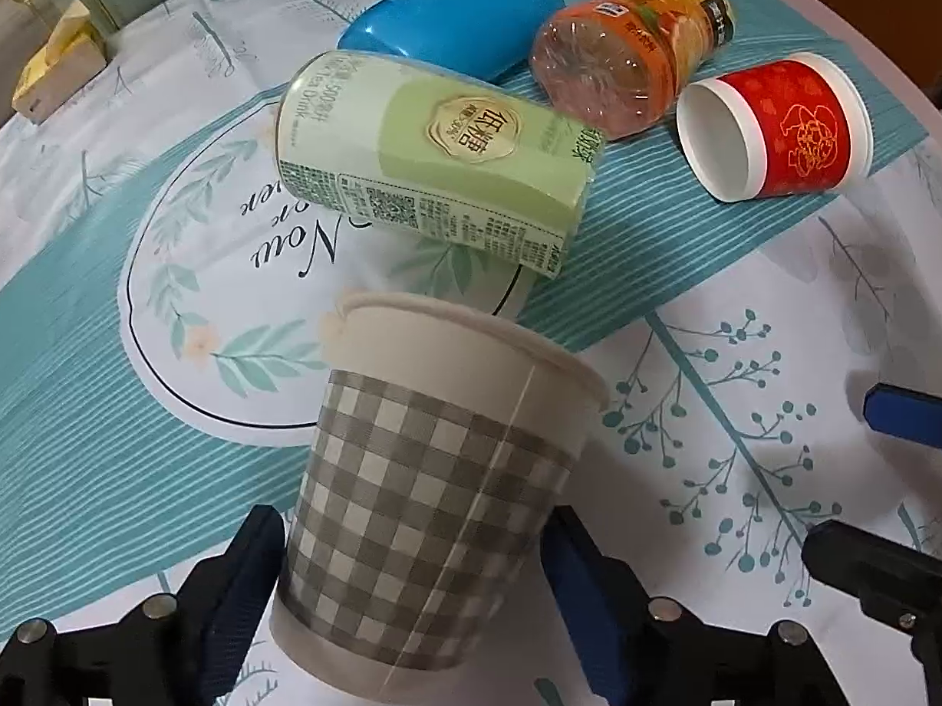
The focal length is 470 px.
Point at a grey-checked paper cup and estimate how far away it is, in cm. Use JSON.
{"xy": [457, 419], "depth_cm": 8.7}
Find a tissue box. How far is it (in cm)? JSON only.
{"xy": [70, 60], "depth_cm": 28.1}
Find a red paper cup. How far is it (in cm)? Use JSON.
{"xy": [760, 153], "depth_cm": 12.1}
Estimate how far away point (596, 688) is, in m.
0.073
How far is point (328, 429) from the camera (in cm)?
10.0
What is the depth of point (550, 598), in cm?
13.3
